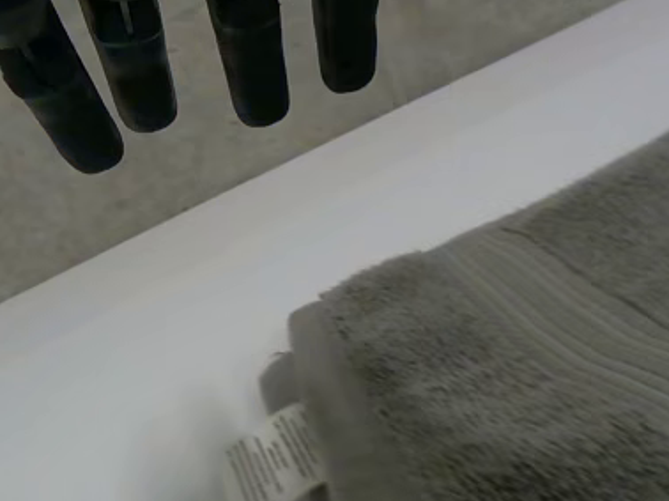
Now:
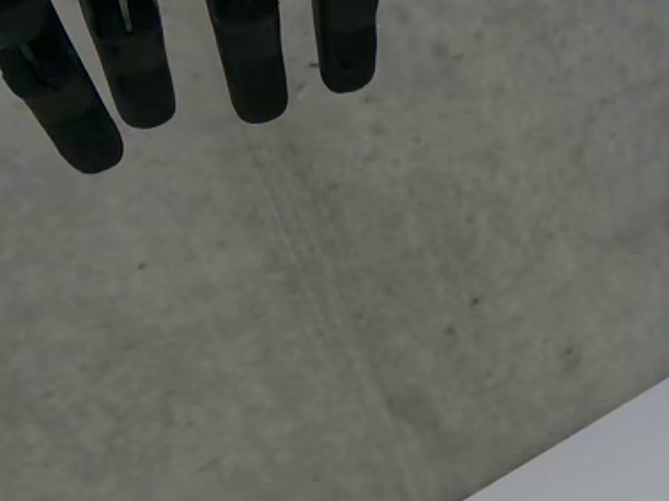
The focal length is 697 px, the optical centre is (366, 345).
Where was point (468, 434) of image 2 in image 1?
[454, 16]
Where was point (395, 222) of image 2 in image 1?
out of view
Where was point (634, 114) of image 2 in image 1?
out of view
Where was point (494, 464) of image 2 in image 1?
[477, 54]
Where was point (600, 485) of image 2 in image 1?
[584, 55]
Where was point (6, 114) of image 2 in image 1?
out of view
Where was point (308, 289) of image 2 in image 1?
out of view
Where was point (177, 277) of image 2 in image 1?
out of view
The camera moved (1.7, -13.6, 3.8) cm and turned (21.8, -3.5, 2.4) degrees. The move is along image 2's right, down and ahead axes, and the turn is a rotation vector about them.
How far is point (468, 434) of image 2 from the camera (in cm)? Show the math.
Same point in image 1: (454, 16)
Lens distortion: small
Without the rotation = (454, 16) rotated by (-21.8, 3.5, -2.4) degrees = (480, 297)
Disparity in y = 297 - 434 = -137 px
Pixels from centre = 297 - 345 = -48 px
Depth = (focal length · move down - pixels from centre · move ahead) / disparity = (697 · (-13.6) - (-48) · 3.8) / (-137) = (-9479.2 - (-182.4)) / (-137) = -9296.8 / (-137) = 67.9 cm
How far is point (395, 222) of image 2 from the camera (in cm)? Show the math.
Same point in image 1: out of view, so can't triangulate
Estimated depth ≈ 64.6 cm
